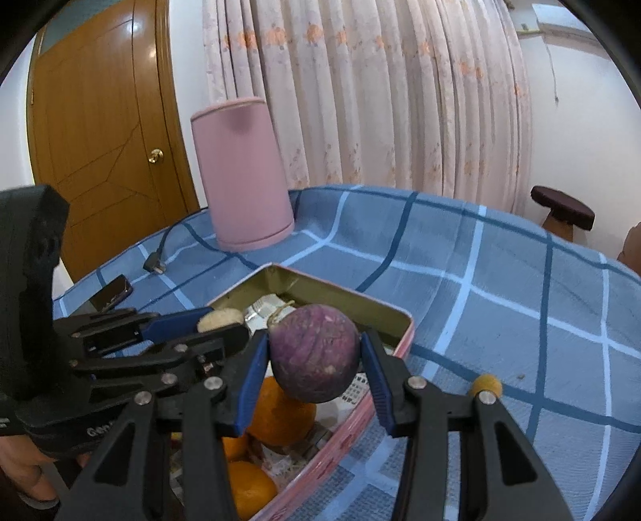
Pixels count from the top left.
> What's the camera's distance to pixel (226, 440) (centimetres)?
Approximately 11.4 cm
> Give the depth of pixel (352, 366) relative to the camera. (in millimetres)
Approximately 105 mm
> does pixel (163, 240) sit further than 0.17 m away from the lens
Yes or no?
Yes
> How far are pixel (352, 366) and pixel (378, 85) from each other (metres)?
Approximately 1.221 m
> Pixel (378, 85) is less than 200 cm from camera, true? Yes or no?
Yes
